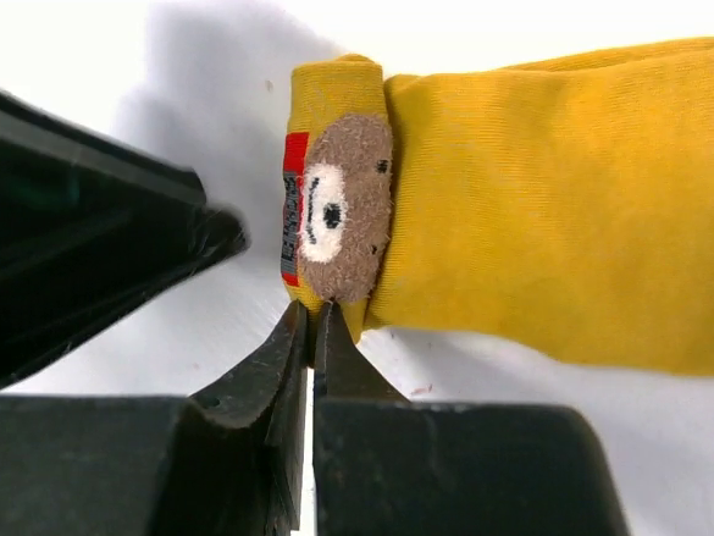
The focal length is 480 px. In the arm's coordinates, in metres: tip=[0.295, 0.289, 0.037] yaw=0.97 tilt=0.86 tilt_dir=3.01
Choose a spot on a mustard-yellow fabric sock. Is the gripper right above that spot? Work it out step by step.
Mustard-yellow fabric sock: at (552, 226)
Going straight down, the gripper lands at: (353, 297)
Offset right in the picture ~ 0.065 m
Offset up in the picture ~ 0.029 m
Picture right, in the arm's axes = (cos(yaw), sin(yaw)) = (cos(0.97), sin(0.97)) = (0.565, 0.825)
Picture up, in the arm's axes = (-sin(yaw), cos(yaw)) = (-0.825, 0.565)
Move = offset right * picture right + offset up * picture up = 0.065 * (0.565, 0.825) + 0.029 * (-0.825, 0.565) = (0.013, 0.070) m
New position = tip + move = (0.295, 0.289) + (0.013, 0.070) = (0.308, 0.359) m
Distance to move = sqrt(0.013**2 + 0.070**2) = 0.071 m
Lined up (within 0.02 m)? 0.071 >= 0.02, so no
